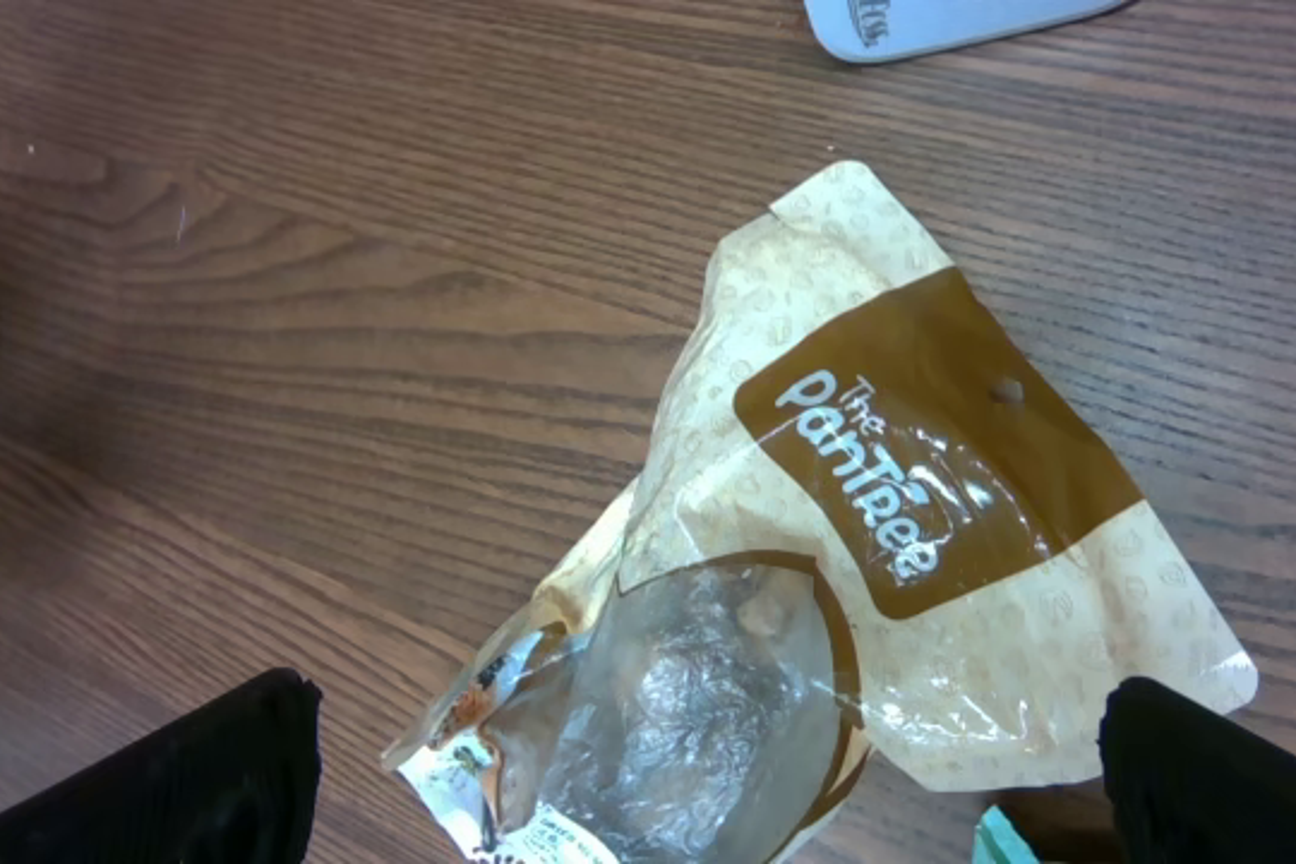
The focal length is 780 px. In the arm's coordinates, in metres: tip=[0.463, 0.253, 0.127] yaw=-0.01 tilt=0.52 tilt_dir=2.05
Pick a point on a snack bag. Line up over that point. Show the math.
Snack bag: pixel (877, 574)
Where the gripper would land: (830, 593)
Error right in the image ≈ 0.011 m
Error up in the image ≈ 0.004 m
Image right, in the arm's axes = (cos(yaw), sin(yaw)) = (cos(-0.01), sin(-0.01)) = (1.000, -0.010)
Image up, in the arm's axes = (-sin(yaw), cos(yaw)) = (0.010, 1.000)
Move = error right × image right + error up × image up = 0.011 × (1.000, -0.010) + 0.004 × (0.010, 1.000) = (0.011, 0.004) m
Target = tip + move = (0.463, 0.253) + (0.011, 0.004) = (0.474, 0.257) m
Distance to move = √(0.011² + 0.004²) = 0.012 m
Already lined up (within 0.02 m)? 0.012 < 0.02, so yes
